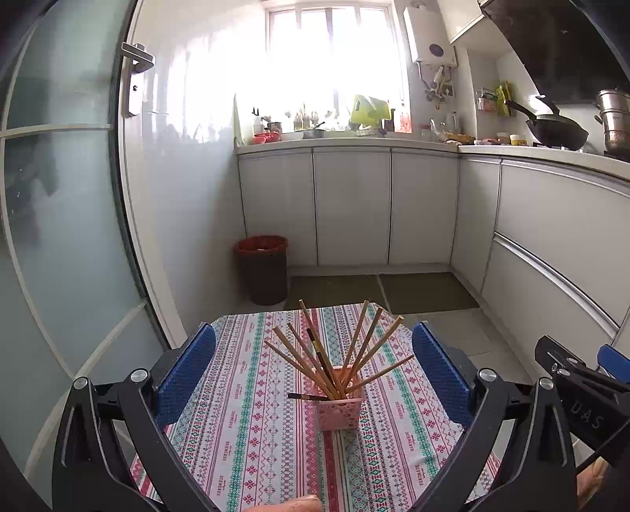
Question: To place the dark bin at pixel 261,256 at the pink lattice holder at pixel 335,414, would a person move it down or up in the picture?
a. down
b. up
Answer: a

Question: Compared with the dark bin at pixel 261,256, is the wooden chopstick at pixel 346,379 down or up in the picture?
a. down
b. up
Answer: a

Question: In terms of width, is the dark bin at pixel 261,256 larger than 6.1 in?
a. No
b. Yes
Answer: b

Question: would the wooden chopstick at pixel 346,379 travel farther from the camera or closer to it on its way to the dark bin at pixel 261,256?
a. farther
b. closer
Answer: a

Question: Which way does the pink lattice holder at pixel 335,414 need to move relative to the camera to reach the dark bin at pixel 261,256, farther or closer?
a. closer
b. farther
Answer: b

